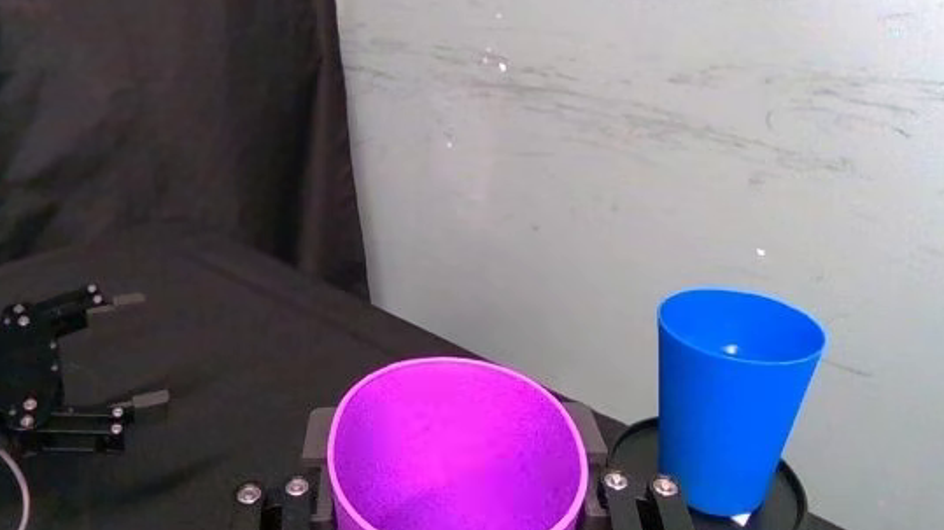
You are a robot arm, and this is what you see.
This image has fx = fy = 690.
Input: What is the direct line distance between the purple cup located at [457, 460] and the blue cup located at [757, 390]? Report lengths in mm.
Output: 152 mm
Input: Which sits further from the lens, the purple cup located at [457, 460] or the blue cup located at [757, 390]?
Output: The blue cup
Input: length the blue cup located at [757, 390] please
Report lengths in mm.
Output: 93 mm
